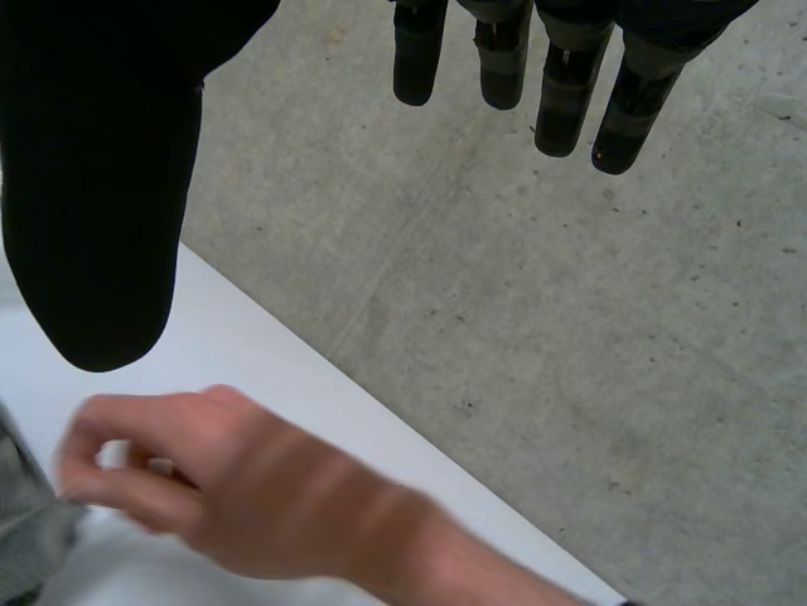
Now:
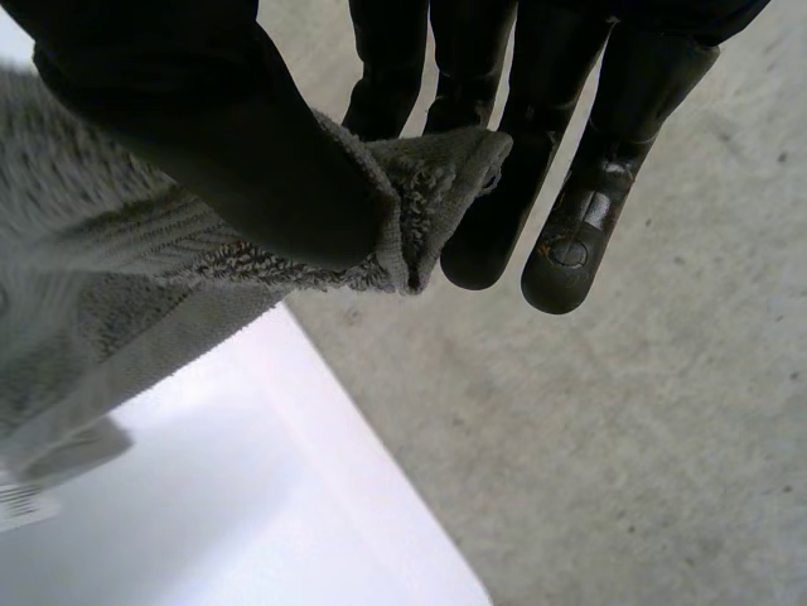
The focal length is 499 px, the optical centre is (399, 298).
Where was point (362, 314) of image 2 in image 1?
[478, 403]
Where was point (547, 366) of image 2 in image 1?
[688, 399]
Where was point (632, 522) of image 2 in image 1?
out of view
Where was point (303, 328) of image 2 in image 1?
[422, 434]
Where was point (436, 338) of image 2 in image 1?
[560, 405]
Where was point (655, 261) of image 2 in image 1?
[762, 259]
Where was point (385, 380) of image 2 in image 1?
[521, 463]
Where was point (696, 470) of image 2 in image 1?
out of view
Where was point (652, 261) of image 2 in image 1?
[759, 260]
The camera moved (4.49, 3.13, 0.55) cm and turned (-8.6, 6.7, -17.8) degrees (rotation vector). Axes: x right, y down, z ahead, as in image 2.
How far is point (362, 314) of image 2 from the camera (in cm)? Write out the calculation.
Match in image 1: (478, 403)
Lens distortion: small
With the camera's turn undone = (478, 403) rotated by (8.6, -6.7, 17.8) degrees = (395, 337)
Parallax in x = 395 - 362 = 33 px
Pixels from centre = 395 - 399 = -4 px
Depth = (focal length * move right - pixels from centre * move ahead) / parallax = (499 * 4.49 - (-4) * 0.55) / 33 = (2240.51 - (-2.2)) / 33 = 2242.71 / 33 = 68.0 cm
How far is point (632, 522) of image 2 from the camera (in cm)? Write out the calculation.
Match in image 1: out of view, so can't triangulate
Depth by eye ≈ 61.9 cm
